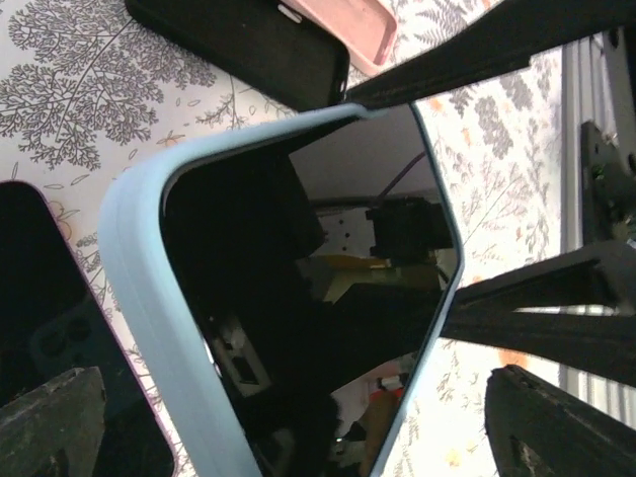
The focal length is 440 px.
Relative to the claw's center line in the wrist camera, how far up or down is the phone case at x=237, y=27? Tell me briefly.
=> Target offset 7.3cm up.
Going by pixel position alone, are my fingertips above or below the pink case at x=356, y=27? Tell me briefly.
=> The fingertips appear below the pink case at x=356, y=27 in the 2D image.
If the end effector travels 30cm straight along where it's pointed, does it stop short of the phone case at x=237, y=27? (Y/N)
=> N
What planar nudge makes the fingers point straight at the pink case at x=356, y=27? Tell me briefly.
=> Shift it 5.3cm to the right and 7.3cm up.
